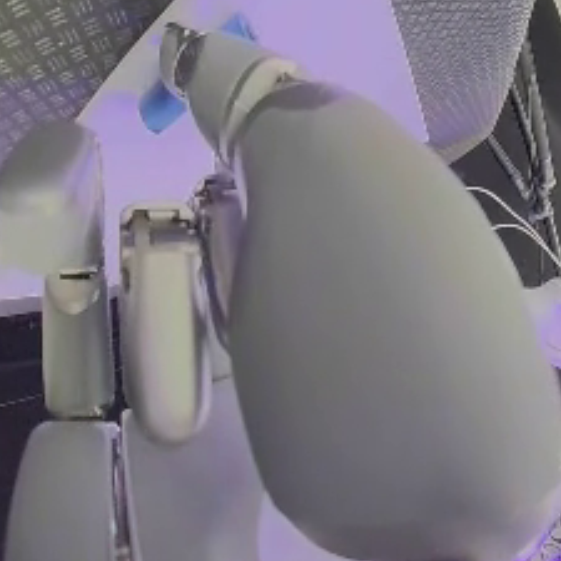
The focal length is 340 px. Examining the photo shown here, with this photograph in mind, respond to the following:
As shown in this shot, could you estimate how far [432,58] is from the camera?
19.8 centimetres

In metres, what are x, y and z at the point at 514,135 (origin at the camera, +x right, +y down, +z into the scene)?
(0.566, -0.247, 0.659)

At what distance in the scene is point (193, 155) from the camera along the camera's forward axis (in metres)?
0.189

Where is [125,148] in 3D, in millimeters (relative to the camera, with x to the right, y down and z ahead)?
(-81, -51, 159)

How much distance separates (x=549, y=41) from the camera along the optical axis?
95.9 cm

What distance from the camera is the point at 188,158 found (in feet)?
0.619

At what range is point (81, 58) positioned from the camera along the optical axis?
3.96 inches

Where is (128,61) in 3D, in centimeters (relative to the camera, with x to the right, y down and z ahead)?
(-6.0, -6.4, 11.0)

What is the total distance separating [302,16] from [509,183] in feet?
2.505

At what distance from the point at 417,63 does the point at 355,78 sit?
2.32 inches

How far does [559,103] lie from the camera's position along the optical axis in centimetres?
98.1

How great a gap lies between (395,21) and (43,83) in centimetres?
16.6

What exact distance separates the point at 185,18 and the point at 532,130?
2.508 feet

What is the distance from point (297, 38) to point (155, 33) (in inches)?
2.51

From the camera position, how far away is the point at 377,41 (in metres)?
0.154

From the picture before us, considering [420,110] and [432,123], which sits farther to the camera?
[432,123]

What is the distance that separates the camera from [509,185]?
0.670 meters

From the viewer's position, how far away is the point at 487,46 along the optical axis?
20.4 centimetres

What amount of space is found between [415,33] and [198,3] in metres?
0.134
